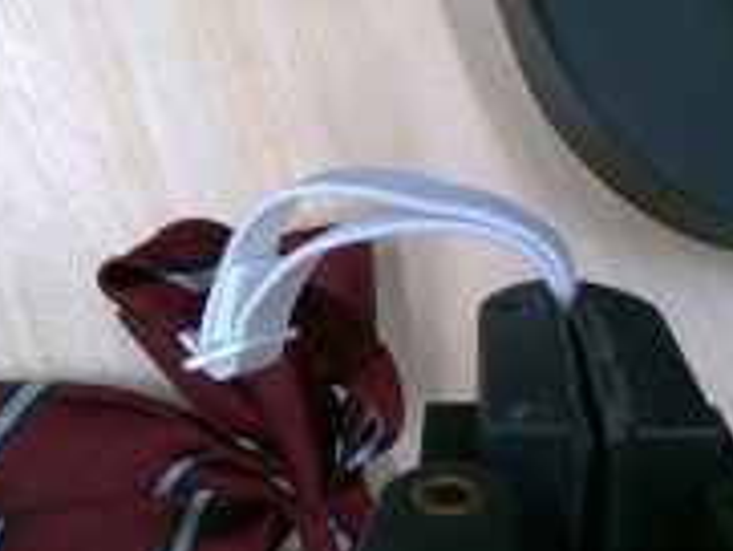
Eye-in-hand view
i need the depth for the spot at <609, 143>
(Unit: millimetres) Approximately 184 millimetres.
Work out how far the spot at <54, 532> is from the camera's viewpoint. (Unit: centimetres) It's about 20 centimetres away.
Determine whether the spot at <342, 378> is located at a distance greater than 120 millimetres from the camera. yes
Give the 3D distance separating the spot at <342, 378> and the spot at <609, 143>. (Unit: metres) Approximately 0.08 metres.
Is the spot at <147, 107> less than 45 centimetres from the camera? yes
